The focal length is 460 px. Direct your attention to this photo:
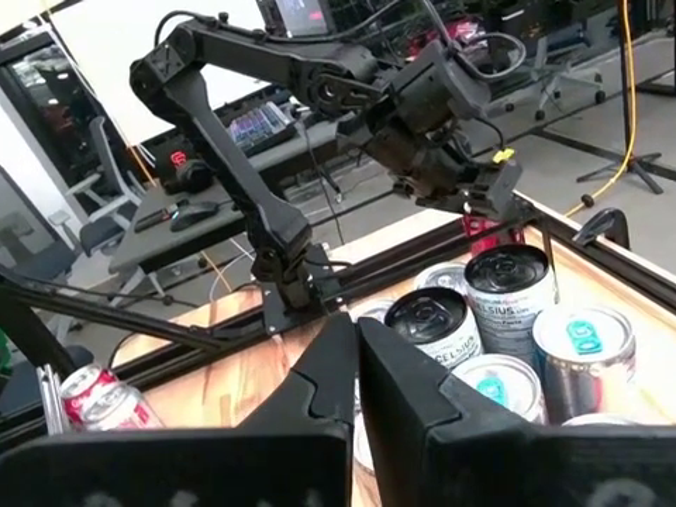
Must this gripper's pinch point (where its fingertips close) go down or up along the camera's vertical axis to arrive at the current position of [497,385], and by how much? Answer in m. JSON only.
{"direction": "down", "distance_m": 0.055}

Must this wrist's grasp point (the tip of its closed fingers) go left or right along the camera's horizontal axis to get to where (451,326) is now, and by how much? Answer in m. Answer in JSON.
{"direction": "right", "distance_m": 0.063}

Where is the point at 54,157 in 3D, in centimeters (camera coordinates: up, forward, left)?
(69.8, 320.1, 205.4)

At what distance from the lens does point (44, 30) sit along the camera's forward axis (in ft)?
9.526

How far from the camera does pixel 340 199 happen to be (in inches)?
132.34

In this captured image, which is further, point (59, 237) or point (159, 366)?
point (59, 237)

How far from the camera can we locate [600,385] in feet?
0.847

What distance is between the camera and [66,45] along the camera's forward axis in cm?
266.9

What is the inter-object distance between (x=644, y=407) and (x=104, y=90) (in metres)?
3.152

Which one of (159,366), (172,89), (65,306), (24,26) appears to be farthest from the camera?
(24,26)

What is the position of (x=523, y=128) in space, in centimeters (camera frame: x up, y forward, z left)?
(86.9, 321.9, -128.8)

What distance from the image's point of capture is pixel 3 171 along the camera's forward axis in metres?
2.937

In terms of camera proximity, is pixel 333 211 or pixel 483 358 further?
pixel 333 211

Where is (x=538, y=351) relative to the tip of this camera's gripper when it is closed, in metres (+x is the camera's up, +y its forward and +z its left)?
(-0.040, 0.167, -0.113)

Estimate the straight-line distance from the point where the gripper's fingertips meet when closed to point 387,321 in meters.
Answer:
0.200

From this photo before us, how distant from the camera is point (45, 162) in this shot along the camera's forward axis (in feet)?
10.378

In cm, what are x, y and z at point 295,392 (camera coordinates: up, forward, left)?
(-2.0, 6.7, 0.6)

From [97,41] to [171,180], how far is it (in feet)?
6.472

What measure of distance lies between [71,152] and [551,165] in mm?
3255

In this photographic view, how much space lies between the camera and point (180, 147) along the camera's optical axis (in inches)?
55.65

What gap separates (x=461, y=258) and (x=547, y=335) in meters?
0.416

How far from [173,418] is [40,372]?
0.201 meters

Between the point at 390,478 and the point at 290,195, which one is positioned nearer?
the point at 390,478

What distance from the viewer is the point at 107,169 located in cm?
285.4

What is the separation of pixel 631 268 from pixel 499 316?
0.331 meters

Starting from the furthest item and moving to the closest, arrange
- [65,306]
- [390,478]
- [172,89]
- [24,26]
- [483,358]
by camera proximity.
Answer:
[24,26]
[65,306]
[172,89]
[483,358]
[390,478]

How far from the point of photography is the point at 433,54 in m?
0.411
